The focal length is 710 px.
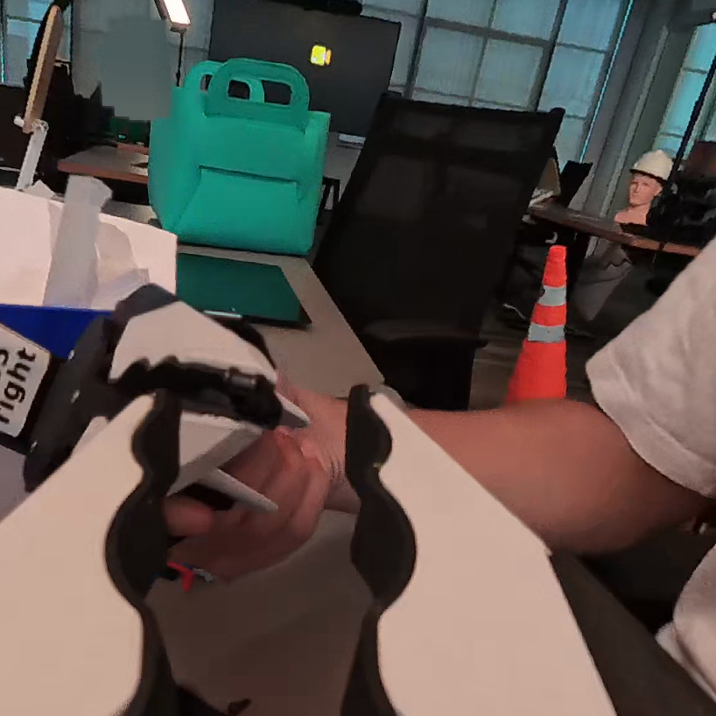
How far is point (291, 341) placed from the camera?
878 millimetres

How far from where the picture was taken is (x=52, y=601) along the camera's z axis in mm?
78

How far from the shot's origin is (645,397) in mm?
439

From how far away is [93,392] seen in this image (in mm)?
247
